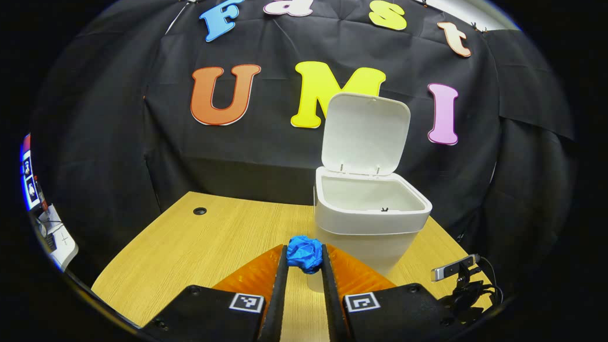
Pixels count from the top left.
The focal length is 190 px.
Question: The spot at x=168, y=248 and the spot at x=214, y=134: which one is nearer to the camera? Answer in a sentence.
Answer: Comparing how far the spot at x=168, y=248 and the spot at x=214, y=134 are from the camera, the nearer is the spot at x=168, y=248.

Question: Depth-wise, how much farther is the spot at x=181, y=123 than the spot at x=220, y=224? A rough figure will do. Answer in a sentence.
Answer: The additional distance from the camera to the spot at x=181, y=123, beyond the spot at x=220, y=224, is 10 cm.

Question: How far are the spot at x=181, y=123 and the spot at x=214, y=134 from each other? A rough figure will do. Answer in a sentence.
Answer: A string stretched from the spot at x=181, y=123 to the spot at x=214, y=134 would measure 17 cm.

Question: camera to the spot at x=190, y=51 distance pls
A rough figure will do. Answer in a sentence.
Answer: The distance from the camera to the spot at x=190, y=51 is 52 cm.

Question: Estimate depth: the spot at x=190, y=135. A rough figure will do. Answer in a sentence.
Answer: The spot at x=190, y=135 has a depth from the camera of 63 cm.

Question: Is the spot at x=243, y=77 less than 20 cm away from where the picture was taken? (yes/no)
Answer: no

